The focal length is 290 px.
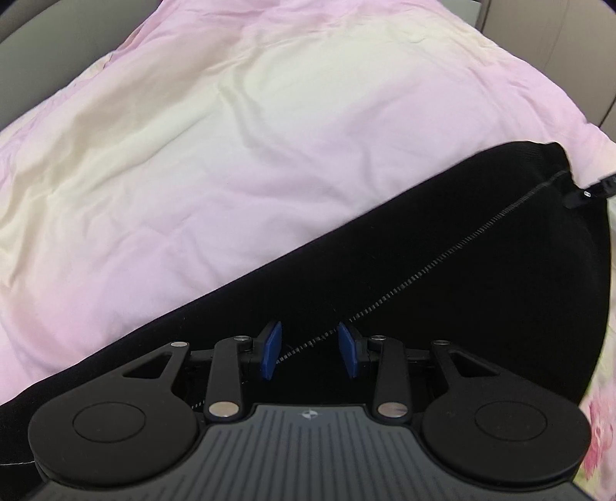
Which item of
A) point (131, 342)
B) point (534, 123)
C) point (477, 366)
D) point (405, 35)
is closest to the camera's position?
point (477, 366)

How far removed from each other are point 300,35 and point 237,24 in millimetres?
98

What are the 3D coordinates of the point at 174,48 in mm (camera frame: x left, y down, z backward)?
(161, -254, -251)

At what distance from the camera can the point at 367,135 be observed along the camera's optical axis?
24.6 cm

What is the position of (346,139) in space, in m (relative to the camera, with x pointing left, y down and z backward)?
(-0.037, -0.108, -0.244)

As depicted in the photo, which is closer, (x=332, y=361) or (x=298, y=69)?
(x=332, y=361)

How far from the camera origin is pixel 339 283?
0.544 feet

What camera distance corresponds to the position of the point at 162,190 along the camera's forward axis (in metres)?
0.22

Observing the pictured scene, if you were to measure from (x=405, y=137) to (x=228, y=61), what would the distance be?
0.25 metres

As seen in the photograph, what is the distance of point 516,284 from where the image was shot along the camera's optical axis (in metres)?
0.17

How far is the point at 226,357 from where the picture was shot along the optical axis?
0.285 feet

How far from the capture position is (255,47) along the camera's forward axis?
318mm

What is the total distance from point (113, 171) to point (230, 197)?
134 mm

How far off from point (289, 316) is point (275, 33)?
0.41m

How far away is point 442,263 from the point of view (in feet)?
0.55

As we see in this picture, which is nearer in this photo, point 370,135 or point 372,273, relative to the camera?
point 372,273

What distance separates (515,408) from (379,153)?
226mm

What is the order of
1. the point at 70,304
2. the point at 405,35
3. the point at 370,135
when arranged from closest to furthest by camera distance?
1. the point at 70,304
2. the point at 370,135
3. the point at 405,35

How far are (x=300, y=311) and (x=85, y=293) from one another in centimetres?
17.1

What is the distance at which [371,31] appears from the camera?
0.35 metres

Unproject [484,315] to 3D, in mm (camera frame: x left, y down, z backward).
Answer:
(-116, 38, -158)

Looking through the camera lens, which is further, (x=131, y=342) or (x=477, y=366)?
(x=131, y=342)

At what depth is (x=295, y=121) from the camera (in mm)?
257
